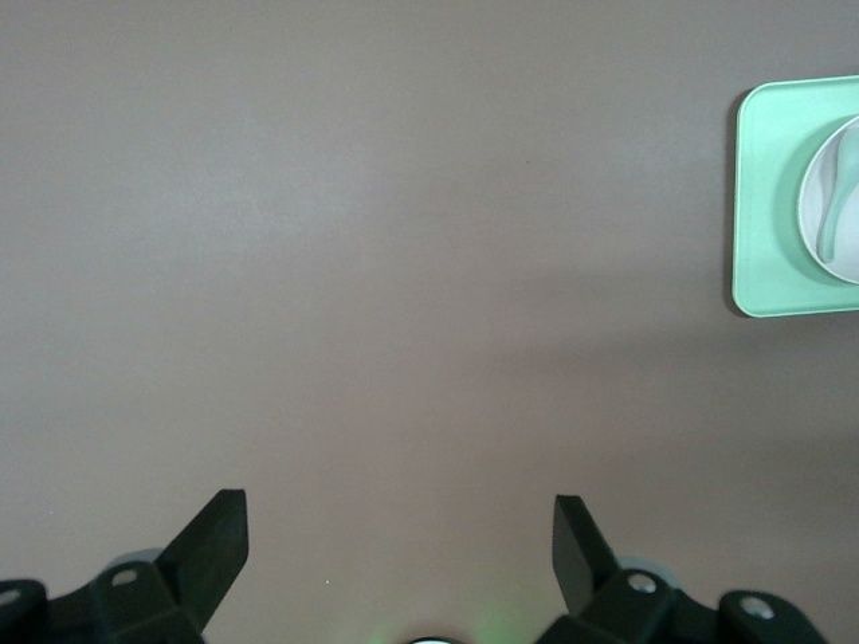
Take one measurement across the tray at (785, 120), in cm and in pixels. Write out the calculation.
Physical span ≈ 26.6 cm
Opposite edges: (795, 82), (795, 313)
Span in the image = 313 − 82 = 231 px
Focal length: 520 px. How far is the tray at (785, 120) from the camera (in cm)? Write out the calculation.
Depth = focal length × physical span / span in the image = 520 × 26.6 / 231 = 59.9 cm
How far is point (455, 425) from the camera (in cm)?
65.6
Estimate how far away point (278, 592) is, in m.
0.697
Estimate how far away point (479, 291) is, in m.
0.625
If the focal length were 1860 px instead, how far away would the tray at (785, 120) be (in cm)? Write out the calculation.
Depth = focal length × physical span / span in the image = 1860 × 26.6 / 231 = 214.2 cm
